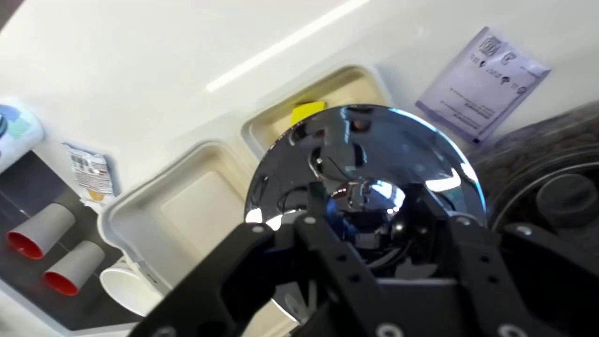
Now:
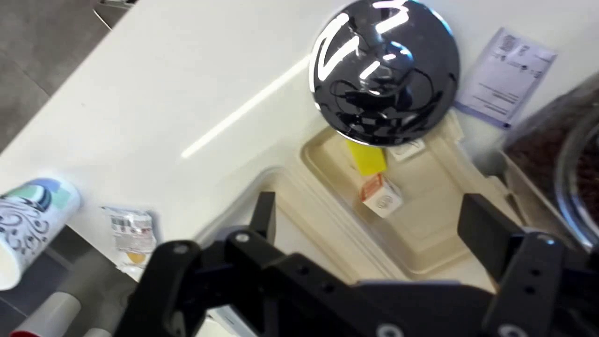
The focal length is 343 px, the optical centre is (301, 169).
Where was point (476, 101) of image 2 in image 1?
[444, 108]
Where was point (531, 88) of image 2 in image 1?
[511, 105]
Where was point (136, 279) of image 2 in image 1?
[99, 214]
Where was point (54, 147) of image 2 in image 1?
[14, 75]
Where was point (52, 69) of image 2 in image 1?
out of view
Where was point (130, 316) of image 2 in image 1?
on the gripper
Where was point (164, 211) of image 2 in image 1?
[120, 158]
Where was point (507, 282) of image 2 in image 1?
on the gripper
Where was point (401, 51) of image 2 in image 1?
moved
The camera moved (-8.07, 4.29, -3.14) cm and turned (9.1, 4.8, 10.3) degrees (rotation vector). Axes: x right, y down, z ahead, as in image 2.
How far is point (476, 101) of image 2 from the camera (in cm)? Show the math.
Same point in image 1: (444, 108)
Lens distortion: small
Corrected for the turn = (444, 108) rotated by (-9.1, -4.8, -10.3) degrees = (401, 143)
Shift in x = 401 - 476 = -75 px
Pixels from centre = 401 - 301 = 100 px
Depth = (focal length × move right - pixels from centre × move ahead) / shift = (343 × (-8.07) - 100 × (-3.14)) / (-75) = (-2768.01 - (-314)) / (-75) = -2454.01 / (-75) = 32.7 cm
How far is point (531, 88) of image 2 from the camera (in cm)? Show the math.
Same point in image 1: (511, 105)
Lens distortion: small
Corrected for the turn = (511, 105) rotated by (-9.1, -4.8, -10.3) degrees = (460, 130)
Shift in x = 460 - 531 = -71 px
Pixels from centre = 460 - 301 = 159 px
Depth = (focal length × move right - pixels from centre × move ahead) / shift = (343 × (-8.07) - 159 × (-3.14)) / (-71) = (-2768.01 - (-499.26)) / (-71) = -2268.75 / (-71) = 32.0 cm
